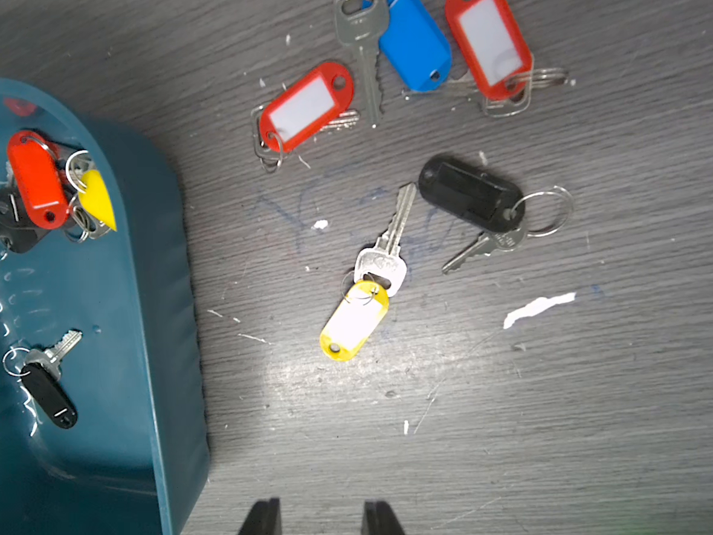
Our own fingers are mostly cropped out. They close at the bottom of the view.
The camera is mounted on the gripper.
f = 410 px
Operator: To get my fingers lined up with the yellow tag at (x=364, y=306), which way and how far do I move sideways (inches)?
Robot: Taken left-right from the claw, the yellow tag at (x=364, y=306) is located 0.6 inches to the right.
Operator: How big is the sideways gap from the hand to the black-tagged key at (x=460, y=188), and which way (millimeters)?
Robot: The side offset from the fingertips to the black-tagged key at (x=460, y=188) works out to 57 millimeters to the right.
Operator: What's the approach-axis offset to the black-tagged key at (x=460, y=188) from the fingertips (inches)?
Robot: Measured along the approach axis, the fingertips are short of the black-tagged key at (x=460, y=188) by 4.8 inches.
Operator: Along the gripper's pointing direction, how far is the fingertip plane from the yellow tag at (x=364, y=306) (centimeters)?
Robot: Along the tool axis, the yellow tag at (x=364, y=306) sits beyond the tool tip by 12.1 centimeters.
